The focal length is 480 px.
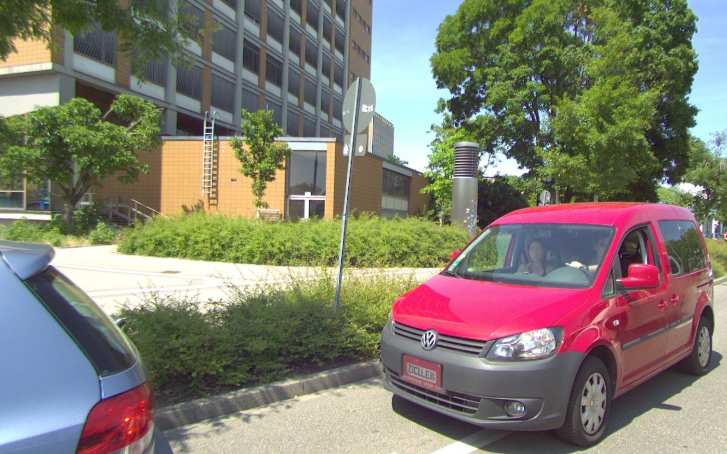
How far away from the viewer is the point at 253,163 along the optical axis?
55.3ft

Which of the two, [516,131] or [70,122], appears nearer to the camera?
[70,122]

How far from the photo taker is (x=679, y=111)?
27.8 metres

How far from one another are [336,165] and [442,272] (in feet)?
59.9

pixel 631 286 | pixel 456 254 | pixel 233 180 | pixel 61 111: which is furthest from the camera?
pixel 233 180

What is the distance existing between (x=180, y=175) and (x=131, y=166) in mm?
3976

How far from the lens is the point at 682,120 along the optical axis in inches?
1098

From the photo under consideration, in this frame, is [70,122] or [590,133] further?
[70,122]

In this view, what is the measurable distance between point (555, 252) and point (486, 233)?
158cm

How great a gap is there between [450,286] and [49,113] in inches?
835

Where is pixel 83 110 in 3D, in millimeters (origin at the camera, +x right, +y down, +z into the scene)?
(-11543, -4593, 19645)

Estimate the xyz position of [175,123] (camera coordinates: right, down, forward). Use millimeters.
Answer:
(-11411, -6071, 28934)

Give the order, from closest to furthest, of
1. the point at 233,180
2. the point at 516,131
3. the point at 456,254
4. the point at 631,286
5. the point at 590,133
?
1. the point at 631,286
2. the point at 456,254
3. the point at 590,133
4. the point at 233,180
5. the point at 516,131

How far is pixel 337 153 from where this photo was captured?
22.6 meters

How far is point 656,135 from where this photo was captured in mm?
31083

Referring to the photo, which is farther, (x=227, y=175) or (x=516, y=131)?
(x=516, y=131)

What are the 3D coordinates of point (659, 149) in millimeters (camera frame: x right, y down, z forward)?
(18922, -4764, 30740)

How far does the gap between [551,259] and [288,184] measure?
19269 mm

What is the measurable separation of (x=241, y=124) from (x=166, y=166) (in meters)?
9.96

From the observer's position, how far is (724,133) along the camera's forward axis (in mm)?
18865

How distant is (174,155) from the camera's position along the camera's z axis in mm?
24389

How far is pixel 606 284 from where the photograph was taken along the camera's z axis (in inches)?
142

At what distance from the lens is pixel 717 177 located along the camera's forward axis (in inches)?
724
